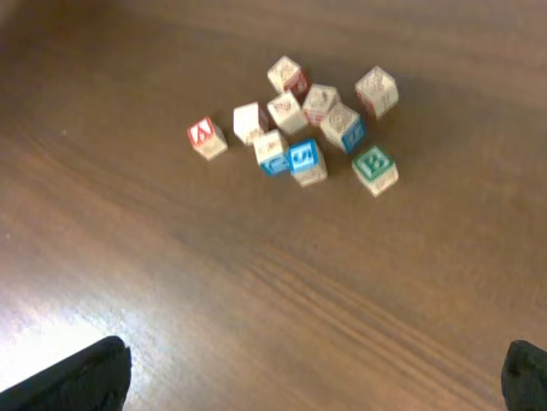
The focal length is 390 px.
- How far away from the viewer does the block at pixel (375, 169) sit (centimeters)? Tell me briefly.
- That's 36.2 cm.
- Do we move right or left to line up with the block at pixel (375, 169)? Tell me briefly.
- The block at pixel (375, 169)? right.
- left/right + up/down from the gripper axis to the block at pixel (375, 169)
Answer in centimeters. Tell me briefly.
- Move the gripper 5.4 cm right and 4.0 cm down.
